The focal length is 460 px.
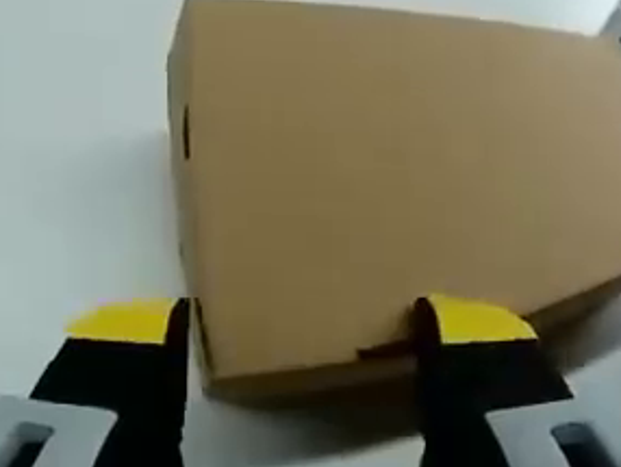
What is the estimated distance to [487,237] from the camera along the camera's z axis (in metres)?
0.154

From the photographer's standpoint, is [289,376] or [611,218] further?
[611,218]

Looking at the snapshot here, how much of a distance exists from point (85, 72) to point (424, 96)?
8.30 inches

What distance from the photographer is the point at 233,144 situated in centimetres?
14.7

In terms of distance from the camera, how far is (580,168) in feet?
0.601

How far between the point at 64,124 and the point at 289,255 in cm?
18.1

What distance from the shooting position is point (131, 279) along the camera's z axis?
0.685 ft

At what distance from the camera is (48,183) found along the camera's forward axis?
217 millimetres

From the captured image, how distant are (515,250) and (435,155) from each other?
0.153 ft

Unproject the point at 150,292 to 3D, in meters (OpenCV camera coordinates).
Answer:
(-0.074, 0.030, 0.208)

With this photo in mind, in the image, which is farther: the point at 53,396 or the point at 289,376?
the point at 289,376

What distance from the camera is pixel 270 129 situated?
0.152m

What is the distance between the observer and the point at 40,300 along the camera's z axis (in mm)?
190

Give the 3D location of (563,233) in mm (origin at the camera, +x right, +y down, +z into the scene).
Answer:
(100, 6, 164)

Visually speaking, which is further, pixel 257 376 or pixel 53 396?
pixel 257 376

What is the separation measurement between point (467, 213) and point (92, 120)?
0.209 metres

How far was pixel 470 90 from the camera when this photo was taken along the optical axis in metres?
0.185

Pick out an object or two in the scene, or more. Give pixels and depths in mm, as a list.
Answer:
- closed shoe box (422,179): 157 mm
